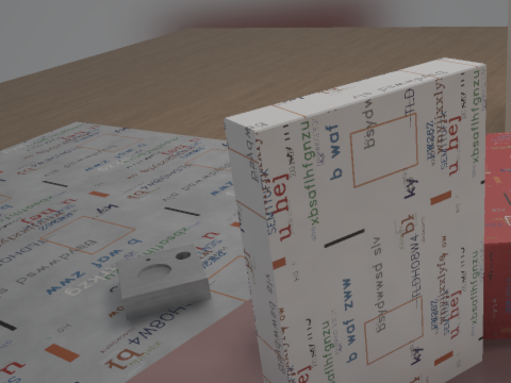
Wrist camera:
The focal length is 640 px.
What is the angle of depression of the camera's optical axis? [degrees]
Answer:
23 deg
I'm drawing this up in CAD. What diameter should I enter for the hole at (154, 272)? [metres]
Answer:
0.029 meters
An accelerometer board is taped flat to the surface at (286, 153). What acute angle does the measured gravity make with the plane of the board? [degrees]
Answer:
0 deg
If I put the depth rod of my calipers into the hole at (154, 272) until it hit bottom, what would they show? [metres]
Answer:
0.003 meters
